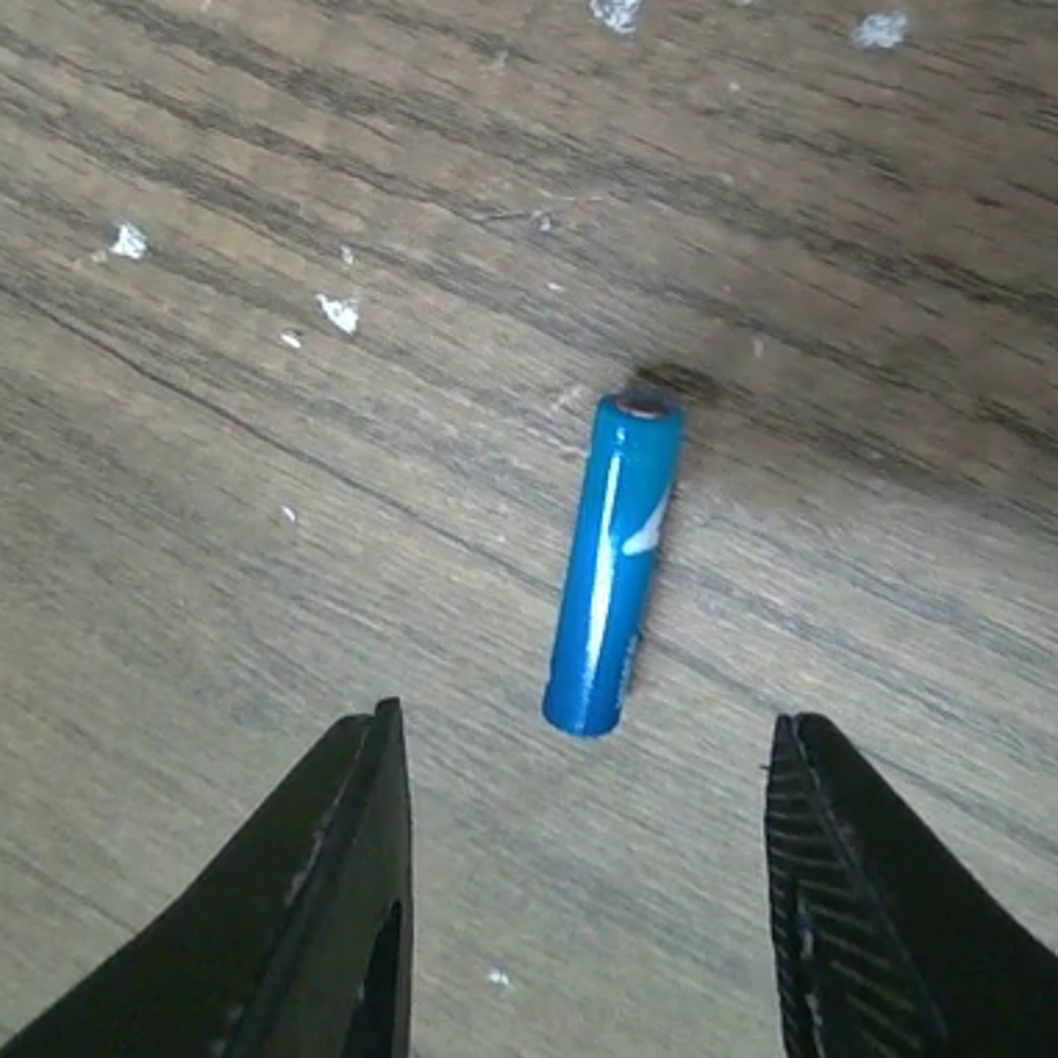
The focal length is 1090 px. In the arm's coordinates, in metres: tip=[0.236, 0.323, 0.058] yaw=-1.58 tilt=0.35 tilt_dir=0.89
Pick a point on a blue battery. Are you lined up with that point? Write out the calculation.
Blue battery: pixel (634, 448)
Spot straight below the gripper: (725, 594)
Offset right in the picture ≈ -0.008 m
Offset up in the picture ≈ 0.021 m
Picture right, in the arm's axes = (cos(yaw), sin(yaw)) = (cos(-1.58), sin(-1.58)) = (-0.009, -1.000)
Picture up, in the arm's axes = (-sin(yaw), cos(yaw)) = (1.000, -0.009)
Move = offset right × picture right + offset up × picture up = -0.008 × (-0.009, -1.000) + 0.021 × (1.000, -0.009) = (0.021, 0.008) m
Target = tip + move = (0.236, 0.323) + (0.021, 0.008) = (0.257, 0.331) m
Length of the move = √(0.021² + 0.008²) = 0.022 m
Lined up (within 0.02 m)? 0.022 ≥ 0.02, so no
